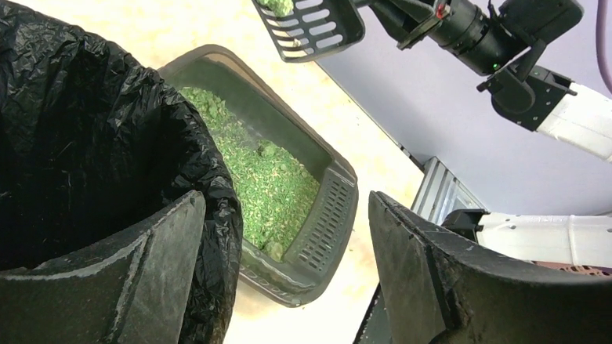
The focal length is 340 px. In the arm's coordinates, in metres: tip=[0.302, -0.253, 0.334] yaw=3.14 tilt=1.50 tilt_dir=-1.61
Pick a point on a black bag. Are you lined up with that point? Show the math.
Black bag: pixel (82, 146)
Where the gripper would land if it went straight down: (162, 318)
Gap right in the image ≈ -0.098 m
Gap up in the image ≈ 0.056 m
Image right, in the arm's axes = (cos(yaw), sin(yaw)) = (cos(3.14), sin(3.14)) = (-1.000, 0.002)
Image up, in the arm's axes = (-sin(yaw), cos(yaw)) = (-0.002, -1.000)
Move = gap right × image right + gap up × image up = -0.098 × (-1.000, 0.002) + 0.056 × (-0.002, -1.000) = (0.098, -0.056) m
New position = tip + move = (0.302, -0.253) + (0.098, -0.056) = (0.400, -0.309) m
Distance to move = √(0.098² + (-0.056)²) = 0.113 m
Lined up (within 0.02 m)? 0.113 ≥ 0.02, so no
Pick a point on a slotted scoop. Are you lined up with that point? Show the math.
Slotted scoop: pixel (322, 27)
Where the gripper would land if it went straight down: (162, 318)
Gap right in the image ≈ 0.066 m
Gap up in the image ≈ 0.238 m
Image right, in the arm's axes = (cos(yaw), sin(yaw)) = (cos(3.14), sin(3.14)) = (-1.000, 0.002)
Image up, in the arm's axes = (-sin(yaw), cos(yaw)) = (-0.002, -1.000)
Move = gap right × image right + gap up × image up = 0.066 × (-1.000, 0.002) + 0.238 × (-0.002, -1.000) = (-0.066, -0.238) m
New position = tip + move = (0.302, -0.253) + (-0.066, -0.238) = (0.236, -0.491) m
Distance to move = √((-0.066)² + (-0.238)²) = 0.247 m
Lined up (within 0.02 m)? 0.247 ≥ 0.02, so no
